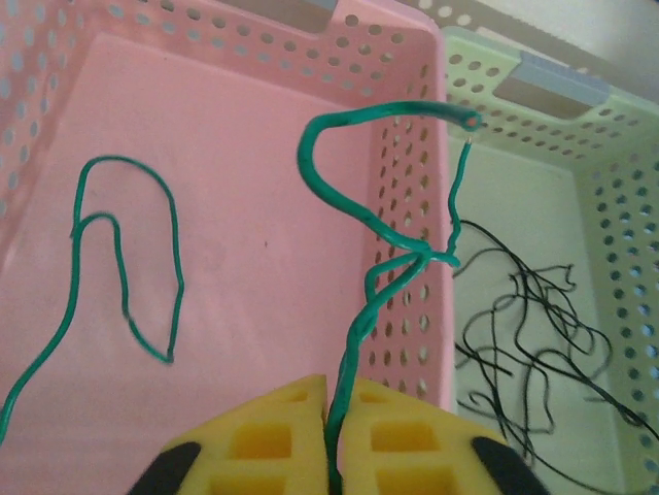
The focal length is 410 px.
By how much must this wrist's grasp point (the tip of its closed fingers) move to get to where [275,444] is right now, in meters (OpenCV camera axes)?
(-0.011, 0.001, -0.021)

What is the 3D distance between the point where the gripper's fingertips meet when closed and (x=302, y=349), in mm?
143

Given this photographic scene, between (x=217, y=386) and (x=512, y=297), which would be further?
(x=512, y=297)

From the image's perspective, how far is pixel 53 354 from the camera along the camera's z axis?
19.3 centimetres

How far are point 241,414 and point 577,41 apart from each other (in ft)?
1.099

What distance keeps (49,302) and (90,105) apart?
0.115 metres

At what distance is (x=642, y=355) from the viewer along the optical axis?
0.953 feet

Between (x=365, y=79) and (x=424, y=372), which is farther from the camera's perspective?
(x=365, y=79)

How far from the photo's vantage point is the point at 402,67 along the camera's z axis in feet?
0.822

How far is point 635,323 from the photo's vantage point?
0.977ft

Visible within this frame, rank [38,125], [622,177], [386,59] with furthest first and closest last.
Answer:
[622,177], [386,59], [38,125]

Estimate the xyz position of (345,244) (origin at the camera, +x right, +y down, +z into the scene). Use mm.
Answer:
(10, -1, 261)

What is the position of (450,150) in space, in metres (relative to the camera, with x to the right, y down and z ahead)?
(0.095, -0.077, 0.320)

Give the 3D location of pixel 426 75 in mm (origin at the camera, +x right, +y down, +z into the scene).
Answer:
(55, -98, 231)

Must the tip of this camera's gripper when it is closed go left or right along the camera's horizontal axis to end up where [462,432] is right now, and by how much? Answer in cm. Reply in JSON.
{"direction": "right", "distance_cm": 2.0}

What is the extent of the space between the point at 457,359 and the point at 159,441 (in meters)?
0.183

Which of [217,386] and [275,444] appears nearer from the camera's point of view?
[275,444]

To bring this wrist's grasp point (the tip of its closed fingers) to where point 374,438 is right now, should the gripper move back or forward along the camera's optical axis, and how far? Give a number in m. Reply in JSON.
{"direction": "back", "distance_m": 0.020}

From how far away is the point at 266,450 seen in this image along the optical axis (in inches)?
2.85

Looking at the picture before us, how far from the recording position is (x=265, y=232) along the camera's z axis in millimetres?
247

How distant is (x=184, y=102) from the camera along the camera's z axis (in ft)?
0.835

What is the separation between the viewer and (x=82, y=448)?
0.186m

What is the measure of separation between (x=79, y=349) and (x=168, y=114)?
0.143 metres

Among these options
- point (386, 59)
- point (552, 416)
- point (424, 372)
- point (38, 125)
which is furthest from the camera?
point (552, 416)

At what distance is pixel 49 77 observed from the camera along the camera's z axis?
0.669 feet

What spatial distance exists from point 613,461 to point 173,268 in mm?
325

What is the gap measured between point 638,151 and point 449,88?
0.167 metres
